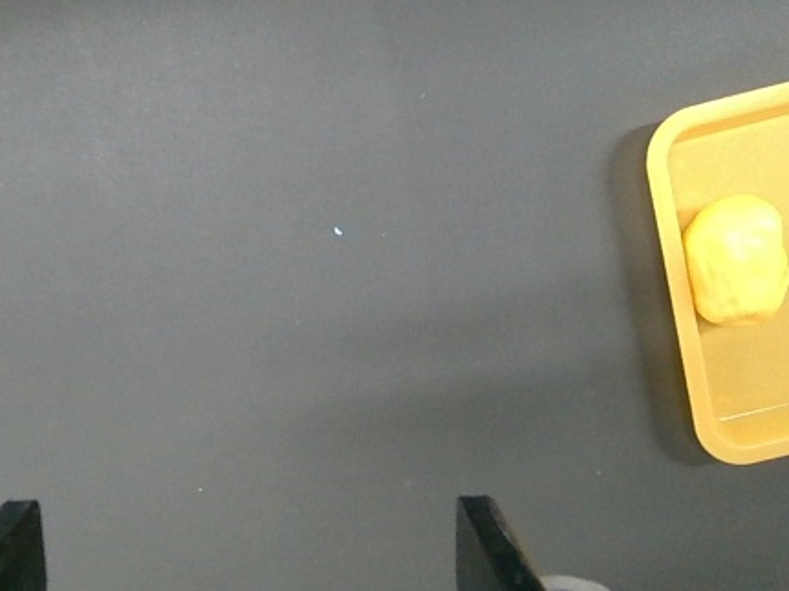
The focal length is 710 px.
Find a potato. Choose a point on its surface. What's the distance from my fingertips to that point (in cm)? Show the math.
Where the fingertips would meet: pixel (252, 545), depth: about 16.4 cm
Potato: pixel (734, 260), depth: about 47.4 cm
Ahead = object depth - fingertip depth = 47.4 - 16.4 = 31.0 cm
Right of the fingertips: about 30.5 cm
Down from the fingertips: about -7.3 cm
Total distance = sqrt(ahead^2 + right^2 + down^2) = sqrt(31.0^2 + 30.5^2 + (-7.3)^2) = 44.1 cm
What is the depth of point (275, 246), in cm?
52.0
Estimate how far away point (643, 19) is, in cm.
49.9
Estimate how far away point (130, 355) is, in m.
0.53
